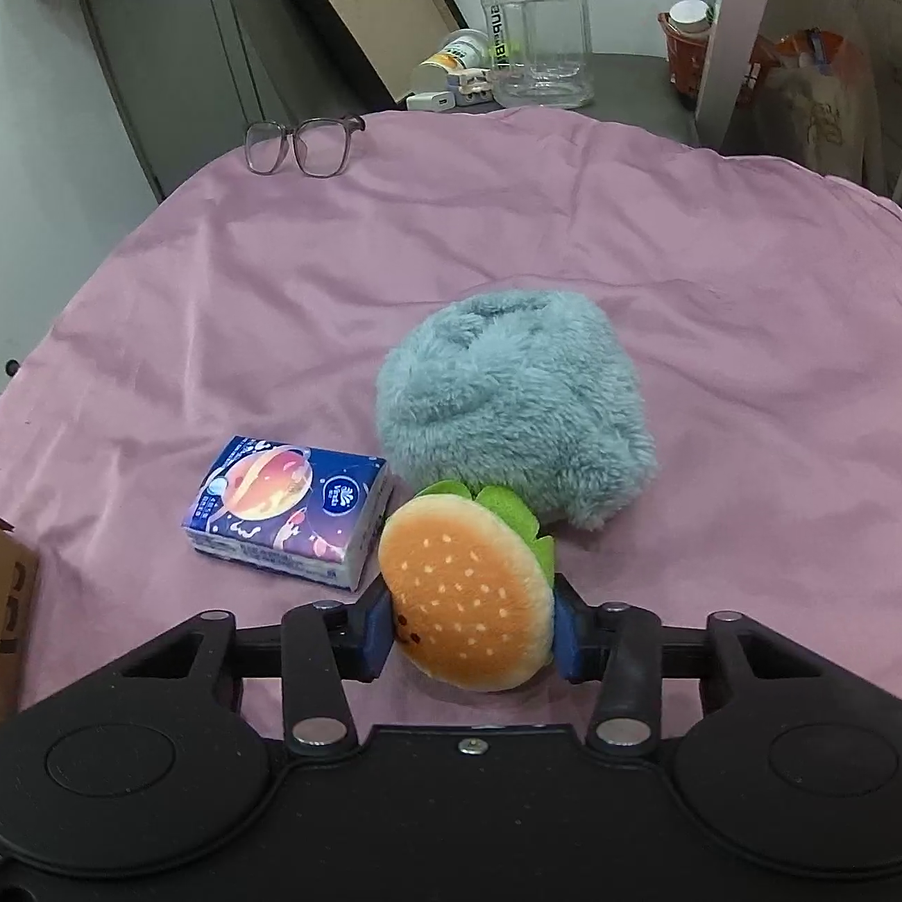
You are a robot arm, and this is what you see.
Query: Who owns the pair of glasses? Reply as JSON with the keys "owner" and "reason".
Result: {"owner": null, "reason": "The photo can't show who owns the glasses."}
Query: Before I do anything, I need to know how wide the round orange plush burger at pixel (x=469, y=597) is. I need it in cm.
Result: 3.9 cm
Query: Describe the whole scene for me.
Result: A black gripper holds a plush burger over a table covered with a wrinkled cloth. A fluffy blue-grey item and a packet with a planet design lie nearby, and a pair of glasses rests near the far edge. Behind the table are a clear container and some other household items.
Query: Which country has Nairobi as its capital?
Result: Kenya
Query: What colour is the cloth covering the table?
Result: The cloth is pink.
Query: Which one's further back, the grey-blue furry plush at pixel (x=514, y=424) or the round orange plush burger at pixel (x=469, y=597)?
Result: the grey-blue furry plush
